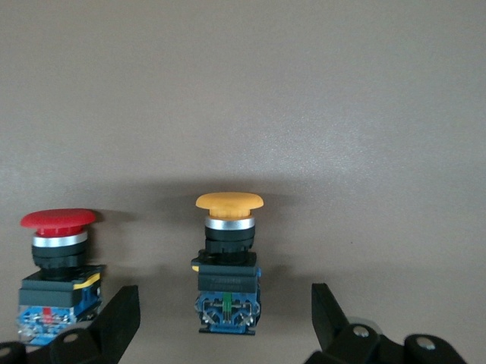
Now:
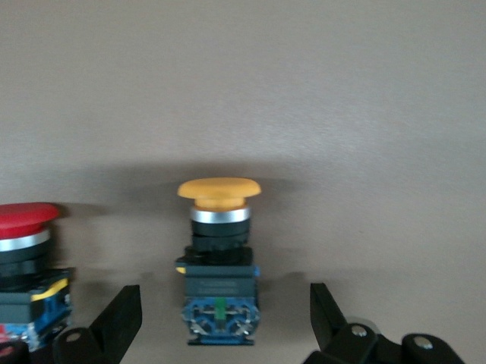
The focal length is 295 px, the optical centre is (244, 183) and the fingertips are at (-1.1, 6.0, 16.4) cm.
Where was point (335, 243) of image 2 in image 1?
[329, 251]
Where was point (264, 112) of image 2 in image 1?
[270, 138]
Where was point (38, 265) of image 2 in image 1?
[79, 260]
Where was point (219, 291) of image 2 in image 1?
[227, 287]
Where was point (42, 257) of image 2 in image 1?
[81, 254]
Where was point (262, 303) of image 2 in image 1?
[264, 298]
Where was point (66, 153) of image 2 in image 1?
[103, 168]
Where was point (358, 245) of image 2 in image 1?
[350, 253]
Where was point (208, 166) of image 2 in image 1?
[221, 182]
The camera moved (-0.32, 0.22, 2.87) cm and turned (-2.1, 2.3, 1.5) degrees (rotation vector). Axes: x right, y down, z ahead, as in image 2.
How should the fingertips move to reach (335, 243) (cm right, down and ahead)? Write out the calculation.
Same point in image 1: (329, 251)
Lens distortion: small
Corrected for the turn = (329, 251) rotated by (2.1, -2.3, -1.5) degrees = (317, 237)
Disparity in x = 317 - 335 = -18 px
Pixels from centre = 317 - 244 = 73 px
Depth = (focal length × move right - pixels from centre × move ahead) / disparity = (295 × (-0.32) - 73 × 2.87) / (-18) = (-94.4 - 209.51) / (-18) = -303.91 / (-18) = 16.9 cm
Right of the camera = (x - centre x) × depth / focal length = (335 - 244) × 16.9 / 295 = 5.2 cm
Down from the camera = (y - centre y) × depth / focal length = (243 - 183) × 16.9 / 295 = 3.4 cm
From the fingertips = (right, down, depth) - fingertips = (5.2, 3.4, 16.9) - (-1.1, 6.0, 16.4) = (6.3, -2.6, 0.5) cm
Between the fingers? no
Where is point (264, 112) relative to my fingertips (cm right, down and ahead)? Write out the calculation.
Same point in image 1: (270, 138)
Lens distortion: small
Corrected for the turn = (270, 138) rotated by (2.1, -2.3, -1.5) degrees = (257, 126)
Disparity in y = 126 - 112 = 14 px
Pixels from centre = 126 - 183 = -57 px
Depth = (focal length × move down - pixels from centre × move ahead) / disparity = (295 × 0.22 - (-57) × 2.87) / 14 = (64.9 - (-163.59)) / 14 = 228.49 / 14 = 16.3 cm
Right of the camera = (x - centre x) × depth / focal length = (264 - 244) × 16.3 / 295 = 1.1 cm
Down from the camera = (y - centre y) × depth / focal length = (112 - 183) × 16.3 / 295 = -3.9 cm
From the fingertips = (right, down, depth) - fingertips = (1.1, -3.9, 16.3) - (-1.1, 6.0, 16.4) = (2.2, -9.9, -0.1) cm
Between the fingers? no
